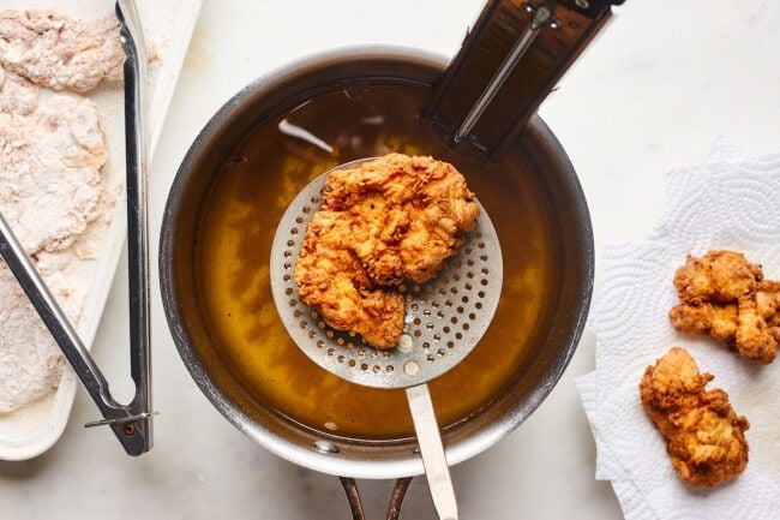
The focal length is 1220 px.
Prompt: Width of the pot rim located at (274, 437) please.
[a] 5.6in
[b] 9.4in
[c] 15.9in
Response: b

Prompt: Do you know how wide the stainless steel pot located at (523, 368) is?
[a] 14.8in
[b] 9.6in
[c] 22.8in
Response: b

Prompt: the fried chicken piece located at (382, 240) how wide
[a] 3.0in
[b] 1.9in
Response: a

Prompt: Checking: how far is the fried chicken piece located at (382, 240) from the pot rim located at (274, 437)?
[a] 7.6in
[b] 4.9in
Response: b

